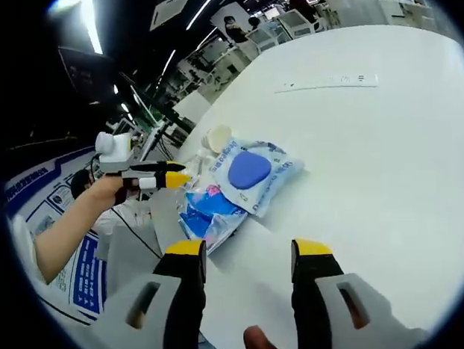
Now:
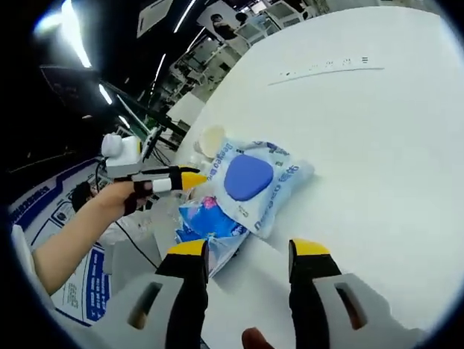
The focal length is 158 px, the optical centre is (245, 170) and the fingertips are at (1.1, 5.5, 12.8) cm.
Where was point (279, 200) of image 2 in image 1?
[275, 186]
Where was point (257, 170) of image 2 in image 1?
[257, 165]
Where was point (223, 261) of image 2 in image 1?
[222, 238]
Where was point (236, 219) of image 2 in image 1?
[237, 203]
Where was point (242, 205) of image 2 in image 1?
[243, 193]
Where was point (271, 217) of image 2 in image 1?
[267, 199]
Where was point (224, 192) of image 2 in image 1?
[227, 181]
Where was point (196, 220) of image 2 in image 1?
[201, 203]
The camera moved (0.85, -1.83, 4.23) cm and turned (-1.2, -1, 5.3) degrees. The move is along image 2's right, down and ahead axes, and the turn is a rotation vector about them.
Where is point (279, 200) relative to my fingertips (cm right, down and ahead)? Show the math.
In image 1: (275, 186)
Lens distortion: small
With the camera's turn undone = (275, 186) rotated by (1.2, 1, -5.3) degrees = (279, 180)
Parallax in y = 180 - 200 = -20 px
Pixels from centre = 180 - 170 = 10 px
Depth = (focal length * move down - pixels from centre * move ahead) / parallax = (158 * (-1.83) - 10 * 4.23) / (-20) = (-289.14 - 42.3) / (-20) = -331.44 / (-20) = 16.6 cm
Right of the camera ≈ 3.7 cm
Down from the camera ≈ 3.3 cm
From the fingertips = (right, down, depth) - fingertips = (3.7, 3.3, 16.6) - (1.1, 5.5, 12.8) = (2.6, -2.2, 3.8) cm
Between the fingers? no
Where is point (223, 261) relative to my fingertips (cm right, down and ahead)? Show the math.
In image 1: (222, 238)
Lens distortion: too large to triangulate
Depth by eye ≈ 17.5 cm
Right of the camera ≈ -2.7 cm
Down from the camera ≈ 11.5 cm
From the fingertips = (right, down, depth) - fingertips = (-2.7, 11.5, 17.5) - (1.1, 5.5, 12.8) = (-3.8, 6.0, 4.7) cm
Between the fingers? no
